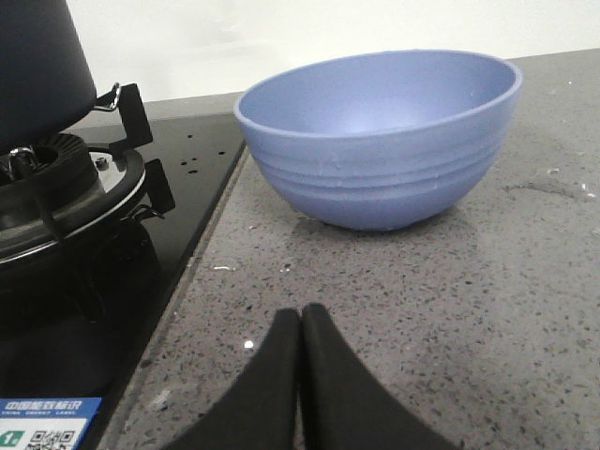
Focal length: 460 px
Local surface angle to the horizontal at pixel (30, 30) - 86 deg
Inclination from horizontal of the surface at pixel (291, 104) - 71 deg
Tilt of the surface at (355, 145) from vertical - 6 deg
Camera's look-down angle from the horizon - 31 deg
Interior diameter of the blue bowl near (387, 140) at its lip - 14.3 cm
